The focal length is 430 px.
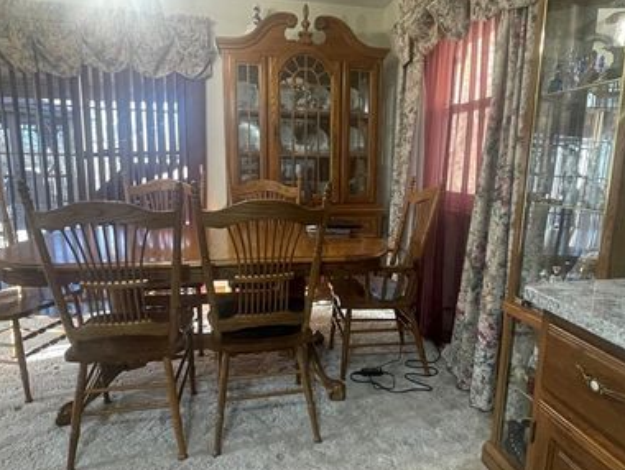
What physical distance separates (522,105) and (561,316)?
1175mm

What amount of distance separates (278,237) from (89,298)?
791 millimetres

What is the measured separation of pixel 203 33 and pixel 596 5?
2793 millimetres

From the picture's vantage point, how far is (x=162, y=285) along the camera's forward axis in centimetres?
184

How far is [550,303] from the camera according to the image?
34.9 inches

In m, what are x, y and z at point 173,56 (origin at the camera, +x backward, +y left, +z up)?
(-3.42, 1.06, 1.37)

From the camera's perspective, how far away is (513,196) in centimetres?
178

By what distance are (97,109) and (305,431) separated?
2.90m

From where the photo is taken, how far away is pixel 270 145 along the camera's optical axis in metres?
3.33

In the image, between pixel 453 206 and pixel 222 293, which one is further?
pixel 453 206

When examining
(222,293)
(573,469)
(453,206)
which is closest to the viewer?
(573,469)

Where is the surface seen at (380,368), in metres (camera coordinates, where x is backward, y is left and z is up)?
(-2.42, -0.39, -0.75)

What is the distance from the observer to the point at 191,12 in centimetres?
347

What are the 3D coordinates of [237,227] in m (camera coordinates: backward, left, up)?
(-1.68, 0.28, 0.03)

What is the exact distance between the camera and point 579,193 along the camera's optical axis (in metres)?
1.53

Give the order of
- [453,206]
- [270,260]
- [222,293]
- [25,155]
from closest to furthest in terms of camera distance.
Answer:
[270,260] → [222,293] → [453,206] → [25,155]

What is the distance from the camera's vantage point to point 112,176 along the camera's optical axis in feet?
11.6

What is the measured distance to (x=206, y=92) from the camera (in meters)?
3.57

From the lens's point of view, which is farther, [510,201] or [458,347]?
[458,347]

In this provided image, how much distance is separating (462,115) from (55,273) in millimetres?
2193

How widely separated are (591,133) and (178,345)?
1783mm

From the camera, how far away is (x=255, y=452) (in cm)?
178

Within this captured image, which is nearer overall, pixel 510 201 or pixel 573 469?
pixel 573 469
